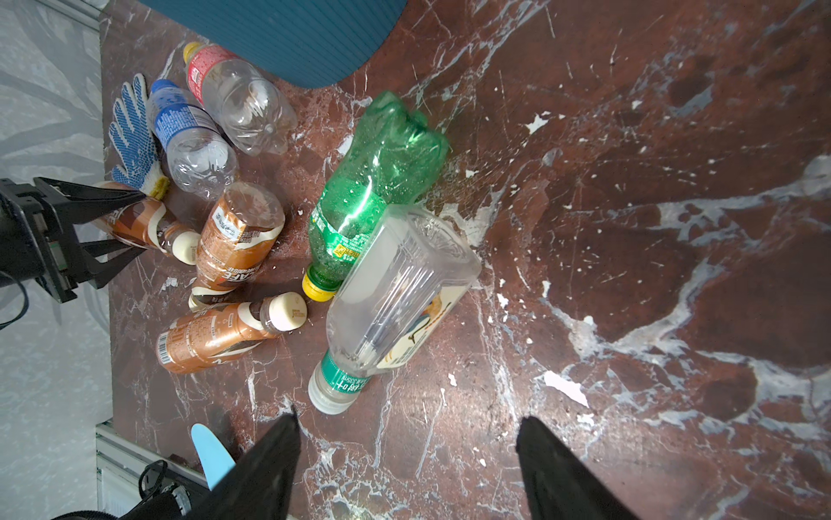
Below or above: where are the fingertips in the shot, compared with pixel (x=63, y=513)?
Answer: above
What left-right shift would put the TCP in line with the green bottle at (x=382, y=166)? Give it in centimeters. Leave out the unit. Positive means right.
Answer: -1.1
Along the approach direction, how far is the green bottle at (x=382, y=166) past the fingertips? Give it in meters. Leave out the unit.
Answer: 0.120
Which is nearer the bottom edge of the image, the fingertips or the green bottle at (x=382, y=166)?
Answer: the fingertips
